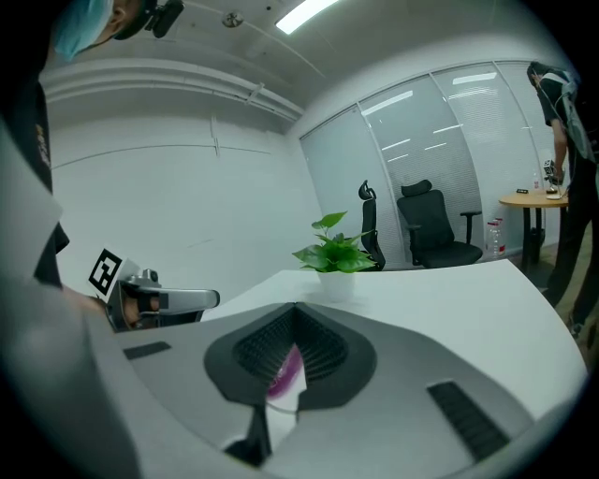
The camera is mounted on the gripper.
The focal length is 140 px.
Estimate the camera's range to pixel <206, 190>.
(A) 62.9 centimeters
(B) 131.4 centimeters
(B)
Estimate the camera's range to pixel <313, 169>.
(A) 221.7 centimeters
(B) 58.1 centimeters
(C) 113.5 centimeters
(A)
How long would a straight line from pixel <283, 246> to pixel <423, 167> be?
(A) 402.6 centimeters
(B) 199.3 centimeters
(B)
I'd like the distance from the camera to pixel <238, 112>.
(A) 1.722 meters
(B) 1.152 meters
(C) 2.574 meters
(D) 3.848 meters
(A)
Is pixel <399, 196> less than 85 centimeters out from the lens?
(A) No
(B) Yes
(A)
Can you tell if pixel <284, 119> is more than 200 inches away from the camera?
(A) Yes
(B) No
(B)
